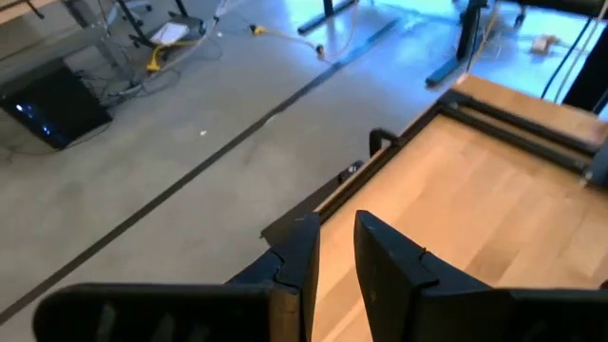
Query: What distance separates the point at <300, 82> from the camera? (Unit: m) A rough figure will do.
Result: 2.5
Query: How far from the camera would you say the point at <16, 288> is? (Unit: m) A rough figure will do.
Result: 1.6
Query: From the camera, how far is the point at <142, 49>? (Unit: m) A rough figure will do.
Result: 3.2
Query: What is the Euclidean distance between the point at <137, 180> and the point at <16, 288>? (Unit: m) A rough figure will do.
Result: 0.8
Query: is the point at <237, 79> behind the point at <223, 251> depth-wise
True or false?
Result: true
